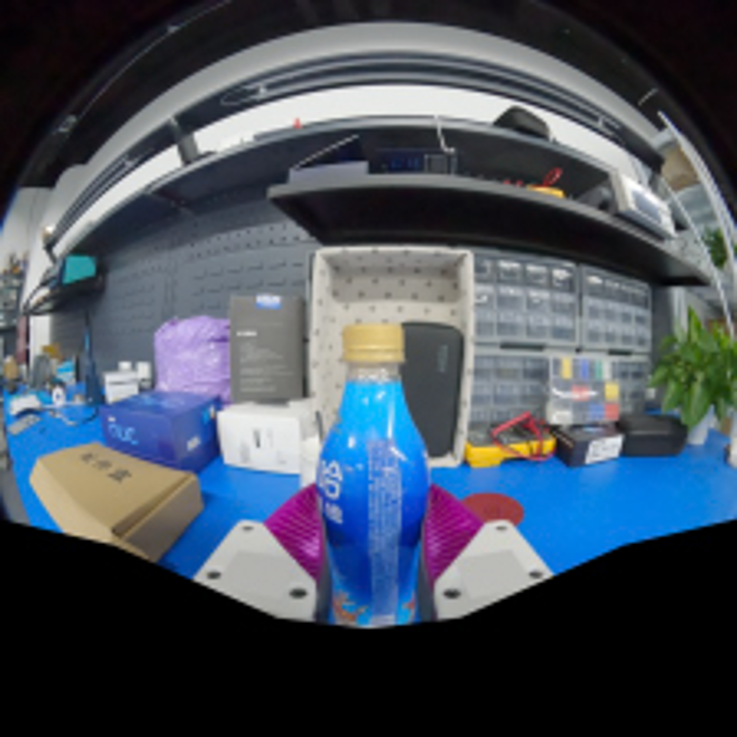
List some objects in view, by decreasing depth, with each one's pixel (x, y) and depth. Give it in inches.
1. white box: [350, 284]; 20.1 in
2. gray box: [268, 337]; 19.6 in
3. purple plastic bag: [192, 353]; 19.5 in
4. clear plastic drawer cabinet: [521, 301]; 19.5 in
5. black case: [432, 353]; 16.9 in
6. white box: [258, 435]; 16.4 in
7. blue box: [172, 429]; 12.5 in
8. red round coaster: [491, 508]; 12.2 in

